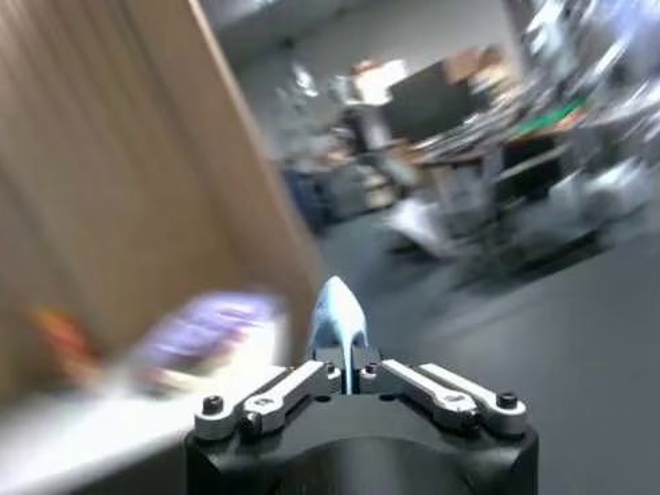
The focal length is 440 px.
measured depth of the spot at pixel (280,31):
6.169 m.
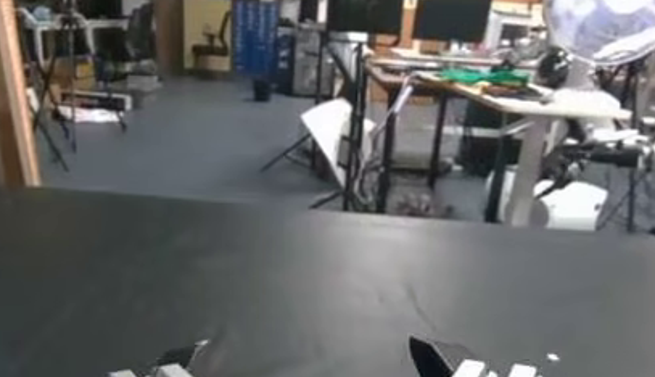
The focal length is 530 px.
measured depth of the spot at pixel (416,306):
0.424 m.
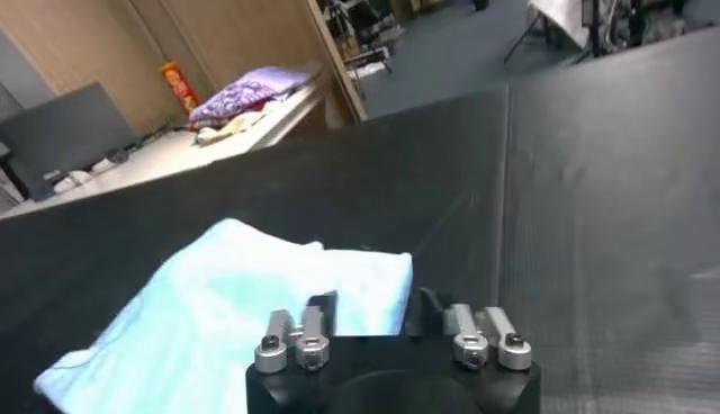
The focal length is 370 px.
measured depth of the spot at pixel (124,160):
1.252 m.
